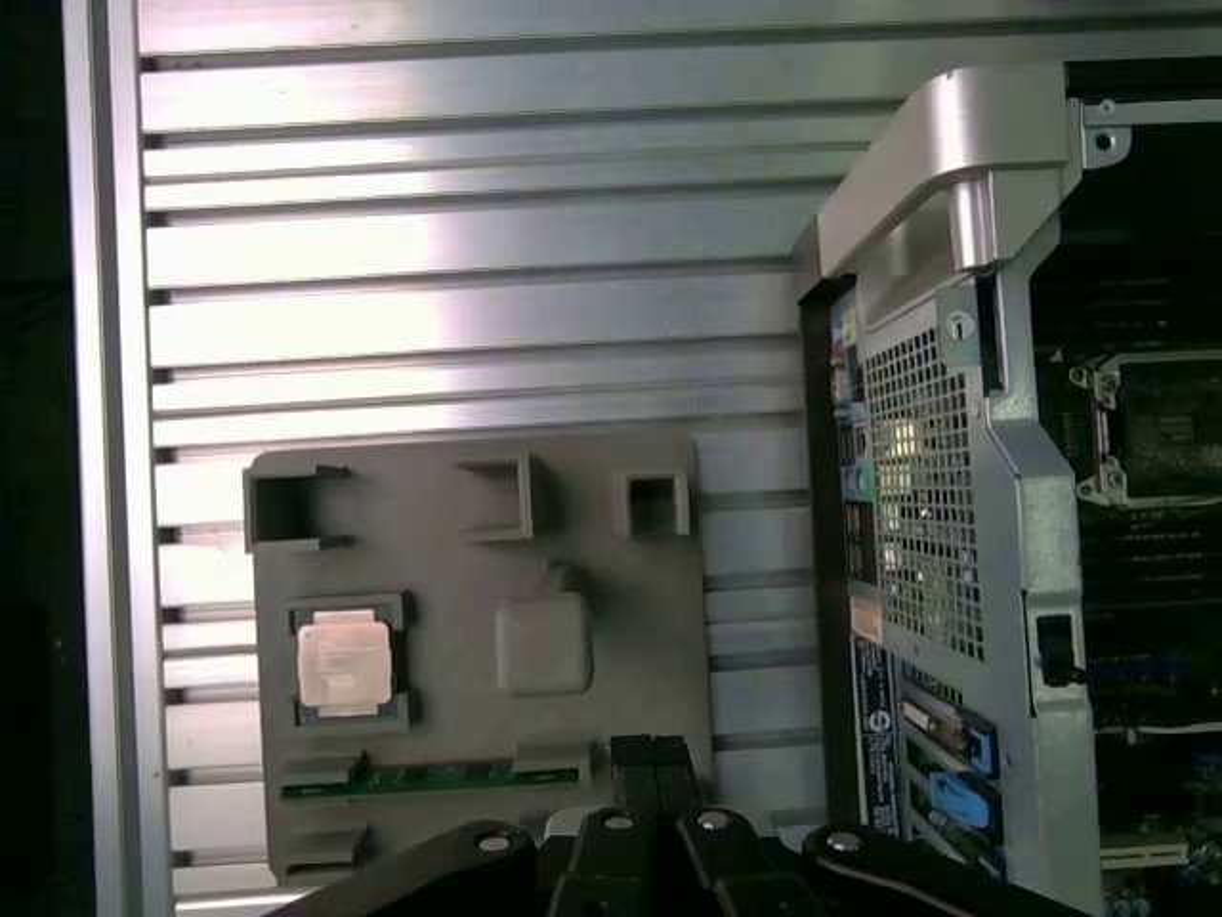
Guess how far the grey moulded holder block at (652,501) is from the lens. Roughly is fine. 36 centimetres
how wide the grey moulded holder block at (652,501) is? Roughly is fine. 3 centimetres
